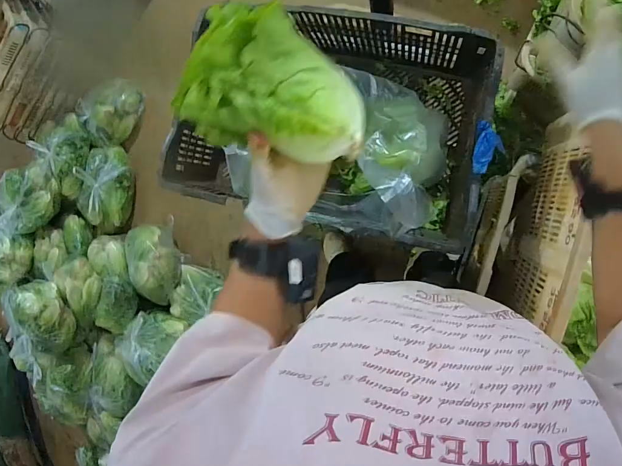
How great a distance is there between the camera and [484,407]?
209 millimetres

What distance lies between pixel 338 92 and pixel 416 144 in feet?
0.76

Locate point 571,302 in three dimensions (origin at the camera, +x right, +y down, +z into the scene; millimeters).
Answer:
(360, 104, 422)

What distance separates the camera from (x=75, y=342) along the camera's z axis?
126.5 centimetres

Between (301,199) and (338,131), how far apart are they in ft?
0.31

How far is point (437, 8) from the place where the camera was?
47.85 inches

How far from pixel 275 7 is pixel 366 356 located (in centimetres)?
30.1

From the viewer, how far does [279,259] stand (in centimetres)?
38.8

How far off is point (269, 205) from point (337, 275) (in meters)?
0.93

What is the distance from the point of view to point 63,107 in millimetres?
1372

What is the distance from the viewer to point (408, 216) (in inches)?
20.88

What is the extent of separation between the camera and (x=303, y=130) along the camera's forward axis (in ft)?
1.02

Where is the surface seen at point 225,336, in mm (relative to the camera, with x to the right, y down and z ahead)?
(-90, 106, 366)

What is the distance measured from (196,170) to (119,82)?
3.389 ft

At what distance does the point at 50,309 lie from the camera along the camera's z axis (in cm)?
113.0

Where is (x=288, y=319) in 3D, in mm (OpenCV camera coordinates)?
(-25, 92, 389)

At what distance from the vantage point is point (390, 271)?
1.25 metres
